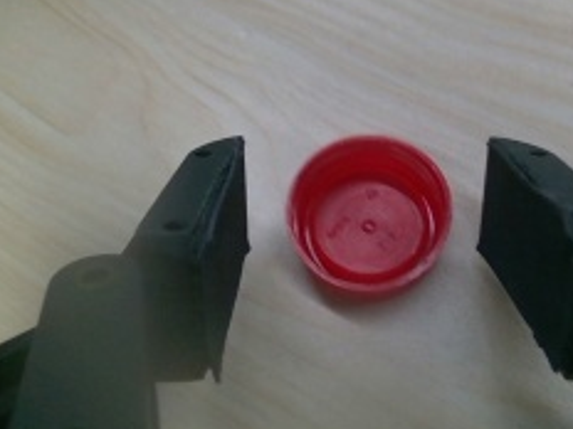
### Would you mind estimating how wide the red bottle cap at [369, 213] is? Use metres. Tell me briefly.
Probably around 0.03 m.

### Say the depth of the red bottle cap at [369, 213]. Use metres. Tell me briefly.
Looks like 0.10 m.

